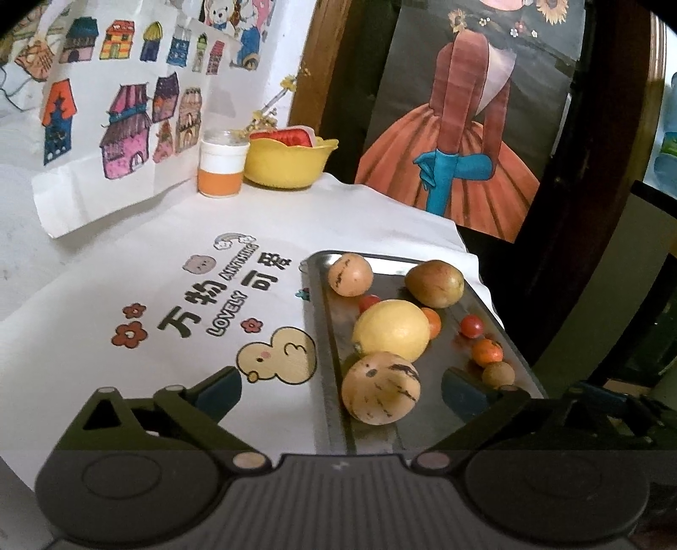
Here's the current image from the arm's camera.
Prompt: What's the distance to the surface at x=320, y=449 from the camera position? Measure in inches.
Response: Approximately 7.1 in.

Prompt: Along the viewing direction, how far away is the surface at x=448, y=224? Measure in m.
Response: Approximately 0.653 m.

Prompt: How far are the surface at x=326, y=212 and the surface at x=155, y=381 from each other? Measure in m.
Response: Approximately 0.413 m.

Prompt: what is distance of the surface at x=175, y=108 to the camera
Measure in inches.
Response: Approximately 13.2 in.

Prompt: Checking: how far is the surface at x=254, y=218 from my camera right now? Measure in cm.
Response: Approximately 45.1 cm.

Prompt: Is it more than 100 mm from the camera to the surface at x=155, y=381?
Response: Yes.

